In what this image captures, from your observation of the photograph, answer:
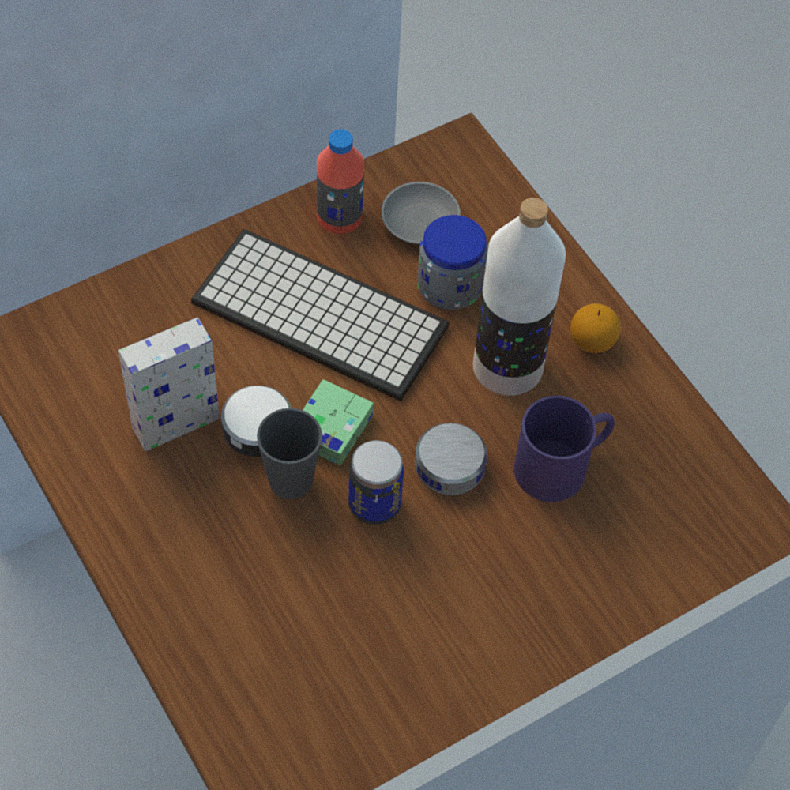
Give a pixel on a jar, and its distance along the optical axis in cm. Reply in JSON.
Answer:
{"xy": [452, 262], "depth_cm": 208.0}

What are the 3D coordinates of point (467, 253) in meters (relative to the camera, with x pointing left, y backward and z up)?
(-0.089, -2.088, 0.175)

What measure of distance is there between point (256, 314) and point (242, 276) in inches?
2.45

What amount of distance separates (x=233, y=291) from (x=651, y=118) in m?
1.700

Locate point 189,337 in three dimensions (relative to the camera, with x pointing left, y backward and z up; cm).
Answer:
(23.3, -191.9, 6.5)

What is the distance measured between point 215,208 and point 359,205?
427 mm

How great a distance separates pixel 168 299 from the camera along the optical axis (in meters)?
2.155

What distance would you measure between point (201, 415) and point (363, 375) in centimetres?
20.7

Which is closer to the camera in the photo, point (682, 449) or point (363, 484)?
point (363, 484)

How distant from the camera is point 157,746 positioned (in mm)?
2807

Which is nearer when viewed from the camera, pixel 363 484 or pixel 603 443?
pixel 363 484

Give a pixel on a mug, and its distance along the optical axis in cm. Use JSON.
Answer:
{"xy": [557, 438], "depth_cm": 204.9}

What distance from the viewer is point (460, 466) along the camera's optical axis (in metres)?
1.996

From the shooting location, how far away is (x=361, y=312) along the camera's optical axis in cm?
213.7

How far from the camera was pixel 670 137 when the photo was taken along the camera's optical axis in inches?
140.60

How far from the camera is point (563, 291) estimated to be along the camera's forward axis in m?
2.184

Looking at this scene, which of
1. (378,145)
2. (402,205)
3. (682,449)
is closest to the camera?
(682,449)

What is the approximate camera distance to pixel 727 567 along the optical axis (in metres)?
1.976

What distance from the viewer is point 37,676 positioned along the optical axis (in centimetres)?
286.7
